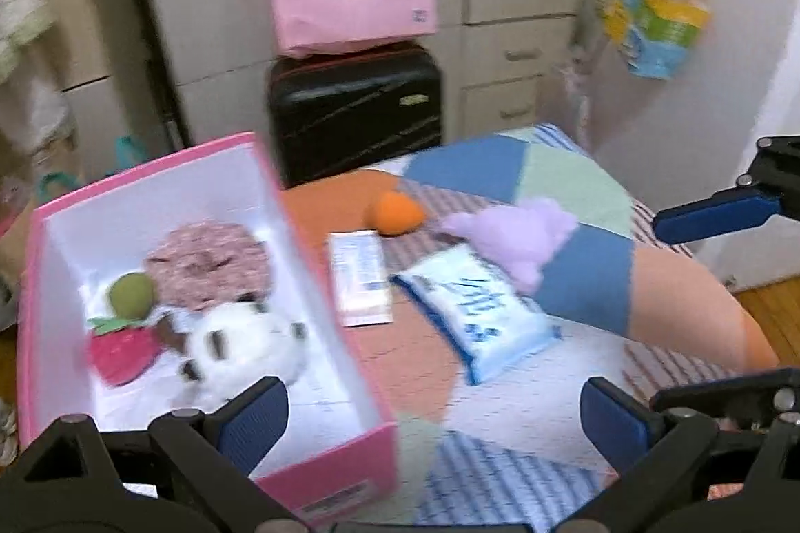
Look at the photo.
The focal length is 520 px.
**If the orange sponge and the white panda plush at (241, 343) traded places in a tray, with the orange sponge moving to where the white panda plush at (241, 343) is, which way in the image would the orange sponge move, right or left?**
Left.

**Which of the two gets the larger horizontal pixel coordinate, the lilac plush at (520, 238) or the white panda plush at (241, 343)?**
The lilac plush.

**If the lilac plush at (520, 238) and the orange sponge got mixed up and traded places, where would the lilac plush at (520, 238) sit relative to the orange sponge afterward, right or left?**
Left.

